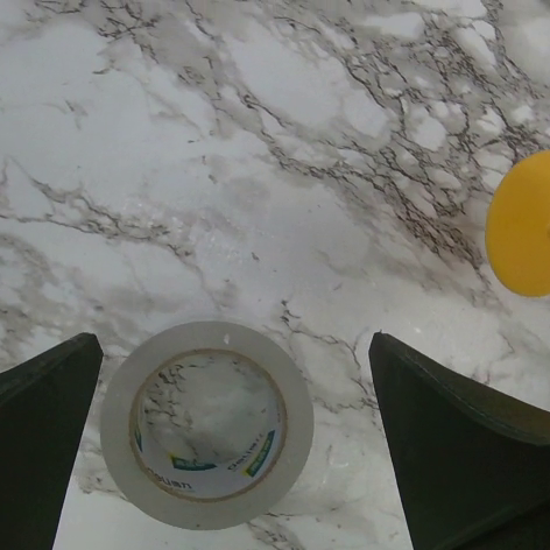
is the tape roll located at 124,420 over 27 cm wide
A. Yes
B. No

B.

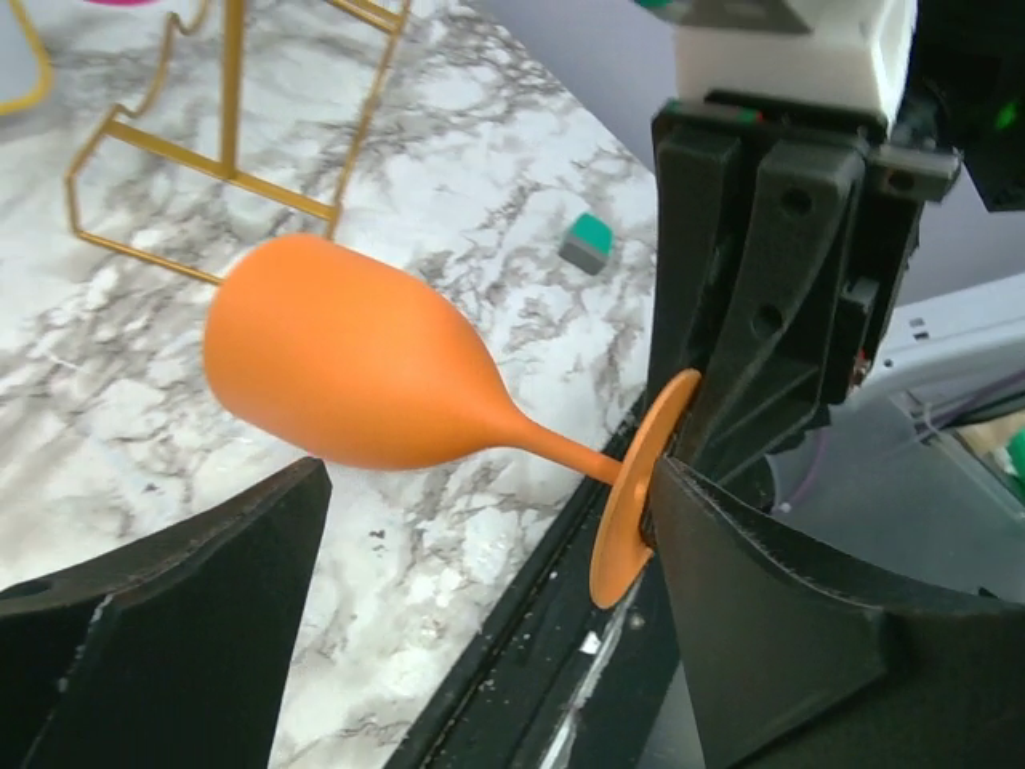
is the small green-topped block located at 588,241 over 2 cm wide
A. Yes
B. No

A.

